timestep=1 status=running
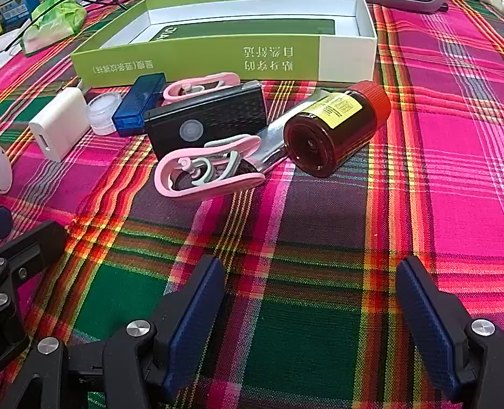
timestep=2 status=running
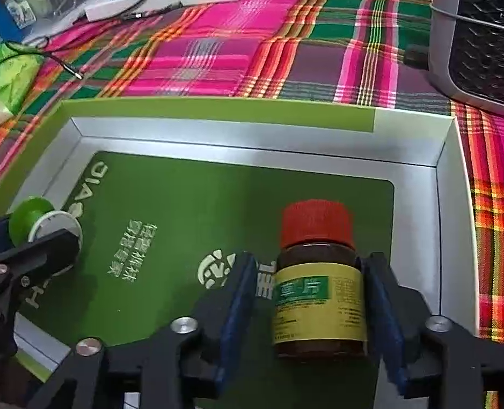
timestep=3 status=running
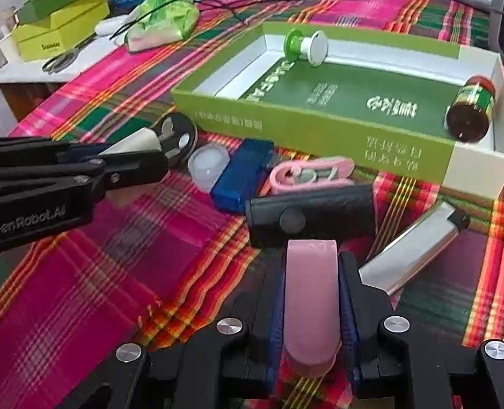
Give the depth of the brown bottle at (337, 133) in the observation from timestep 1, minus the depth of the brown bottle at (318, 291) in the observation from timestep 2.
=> 0.036 m
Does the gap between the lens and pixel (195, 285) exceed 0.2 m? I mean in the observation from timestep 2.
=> no
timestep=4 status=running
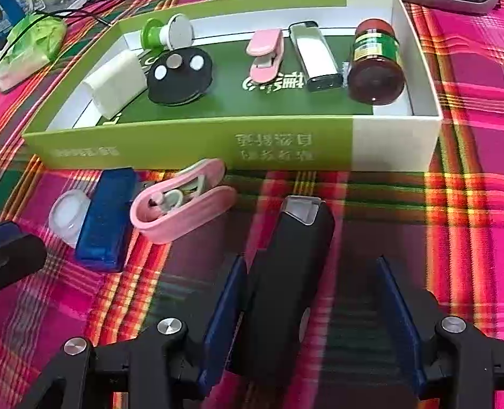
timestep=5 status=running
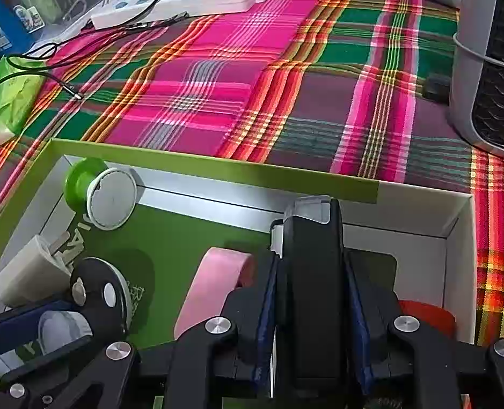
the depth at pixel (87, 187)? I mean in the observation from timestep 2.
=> 0.186 m
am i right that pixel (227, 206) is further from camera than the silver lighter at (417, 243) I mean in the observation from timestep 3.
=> yes
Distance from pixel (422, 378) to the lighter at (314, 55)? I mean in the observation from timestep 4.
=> 0.186 m
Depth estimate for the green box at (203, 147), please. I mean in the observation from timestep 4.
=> 0.151 m
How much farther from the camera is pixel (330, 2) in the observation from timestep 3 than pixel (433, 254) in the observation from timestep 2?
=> 0.300 m
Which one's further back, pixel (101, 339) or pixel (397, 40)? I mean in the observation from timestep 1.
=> pixel (397, 40)
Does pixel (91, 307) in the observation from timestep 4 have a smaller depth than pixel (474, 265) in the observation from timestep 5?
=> no
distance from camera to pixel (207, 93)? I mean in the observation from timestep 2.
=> 0.218 m
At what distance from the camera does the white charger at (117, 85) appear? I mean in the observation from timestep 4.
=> 0.200 m
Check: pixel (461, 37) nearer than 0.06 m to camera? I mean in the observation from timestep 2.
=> no
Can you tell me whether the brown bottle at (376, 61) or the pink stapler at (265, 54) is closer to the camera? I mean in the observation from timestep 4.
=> the brown bottle
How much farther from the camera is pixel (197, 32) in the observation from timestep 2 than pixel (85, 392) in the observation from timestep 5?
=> 0.221 m
